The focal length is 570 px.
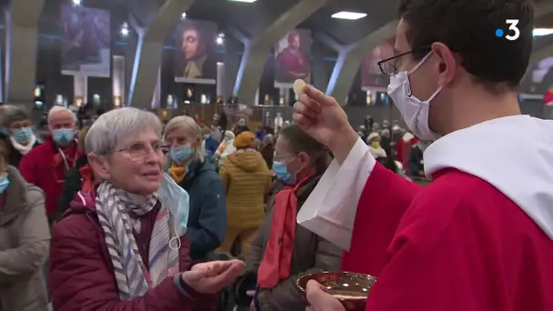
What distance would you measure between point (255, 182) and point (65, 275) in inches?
163

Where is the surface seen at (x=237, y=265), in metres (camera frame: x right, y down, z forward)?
(-0.12, 0.34, 1.78)

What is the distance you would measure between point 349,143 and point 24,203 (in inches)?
70.4

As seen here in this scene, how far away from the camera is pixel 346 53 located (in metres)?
21.5

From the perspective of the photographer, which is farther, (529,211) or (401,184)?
(401,184)

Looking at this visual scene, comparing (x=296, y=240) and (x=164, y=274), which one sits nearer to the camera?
(x=164, y=274)

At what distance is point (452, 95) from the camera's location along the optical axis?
1118mm

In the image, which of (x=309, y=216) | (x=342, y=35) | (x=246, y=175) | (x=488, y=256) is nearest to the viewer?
(x=488, y=256)

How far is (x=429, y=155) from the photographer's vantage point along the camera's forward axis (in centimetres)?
107

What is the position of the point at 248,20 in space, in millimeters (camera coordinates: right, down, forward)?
(-923, -4494, 19016)

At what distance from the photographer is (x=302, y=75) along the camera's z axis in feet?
60.7

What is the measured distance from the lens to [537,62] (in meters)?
19.3

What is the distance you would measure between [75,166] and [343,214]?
3382 mm

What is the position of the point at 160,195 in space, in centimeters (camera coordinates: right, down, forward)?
(-47, 16, 232)

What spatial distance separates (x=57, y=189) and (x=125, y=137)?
3013 millimetres

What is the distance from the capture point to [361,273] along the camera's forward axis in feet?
5.29

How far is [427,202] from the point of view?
94cm

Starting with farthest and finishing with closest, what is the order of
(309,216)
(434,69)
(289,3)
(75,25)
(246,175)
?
(289,3) > (75,25) > (246,175) > (309,216) > (434,69)

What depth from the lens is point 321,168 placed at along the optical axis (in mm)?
3115

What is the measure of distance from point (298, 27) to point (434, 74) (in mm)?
19836

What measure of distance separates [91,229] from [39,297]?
1.07 m

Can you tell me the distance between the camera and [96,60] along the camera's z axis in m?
14.7

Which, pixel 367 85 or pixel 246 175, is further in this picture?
pixel 367 85
